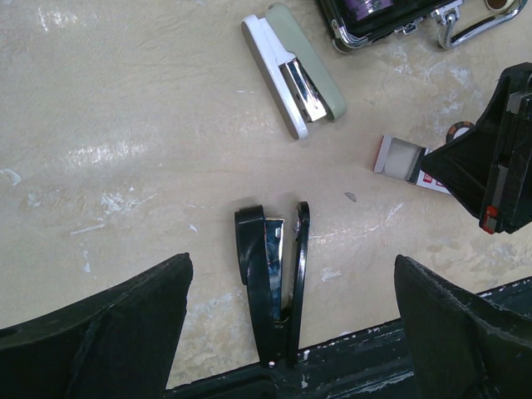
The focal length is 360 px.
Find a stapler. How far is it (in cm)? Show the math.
Pixel: (305, 91)
Opposite edges: (266, 82), (317, 56)
Apparent span = sqrt((317 - 266)**2 + (82 - 56)**2) = 57 px
Actual span ~ 4.6 cm
Depth = focal length * actual span / apparent span = 360 * 4.6 / 57 = 29.1 cm
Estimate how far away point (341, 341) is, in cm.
36.3
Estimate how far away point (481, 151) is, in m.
0.240
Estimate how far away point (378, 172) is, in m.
0.349
